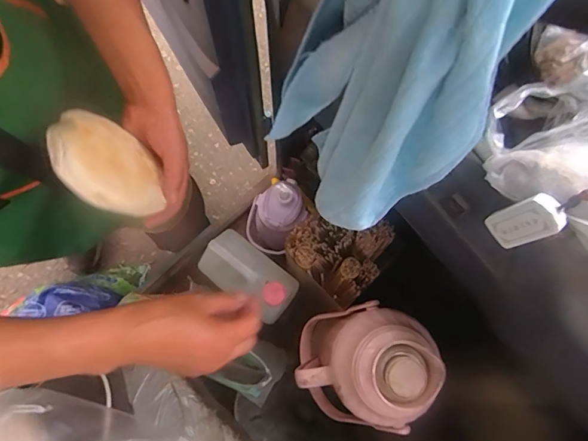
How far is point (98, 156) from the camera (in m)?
0.383
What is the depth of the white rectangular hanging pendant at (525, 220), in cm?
32.3
